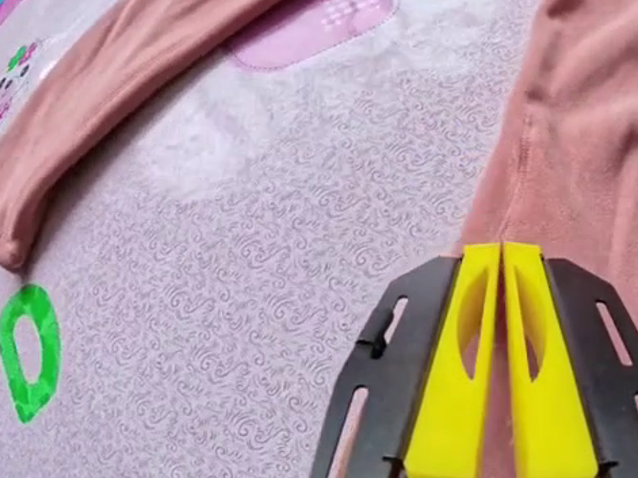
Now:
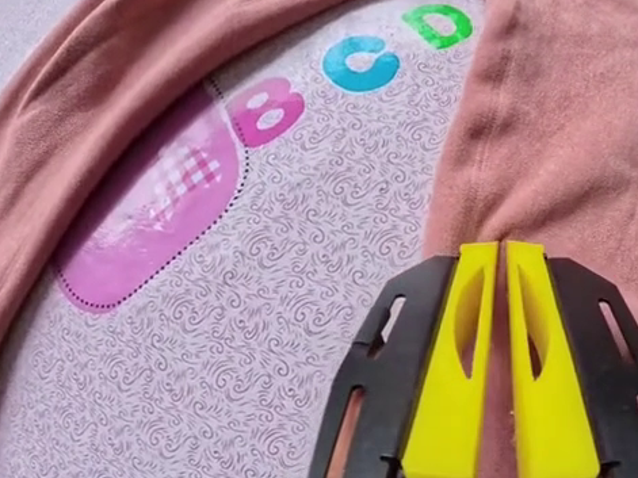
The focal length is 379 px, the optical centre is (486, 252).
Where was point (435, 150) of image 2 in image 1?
[529, 11]
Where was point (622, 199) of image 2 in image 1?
out of view
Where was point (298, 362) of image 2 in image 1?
[433, 103]
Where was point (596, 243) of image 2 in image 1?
out of view
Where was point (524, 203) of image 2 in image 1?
[591, 41]
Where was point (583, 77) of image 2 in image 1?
out of view
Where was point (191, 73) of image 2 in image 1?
out of view
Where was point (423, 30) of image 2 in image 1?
out of view
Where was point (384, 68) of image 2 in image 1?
out of view
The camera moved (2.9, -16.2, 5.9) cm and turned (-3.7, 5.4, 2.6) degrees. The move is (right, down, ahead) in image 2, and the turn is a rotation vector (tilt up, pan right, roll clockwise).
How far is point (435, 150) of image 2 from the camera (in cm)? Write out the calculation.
Same point in image 1: (529, 11)
Lens distortion: too large to triangulate
Depth ≈ 20.9 cm
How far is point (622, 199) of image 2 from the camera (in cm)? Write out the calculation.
Same point in image 1: out of view, so can't triangulate
Depth ≈ 22.7 cm
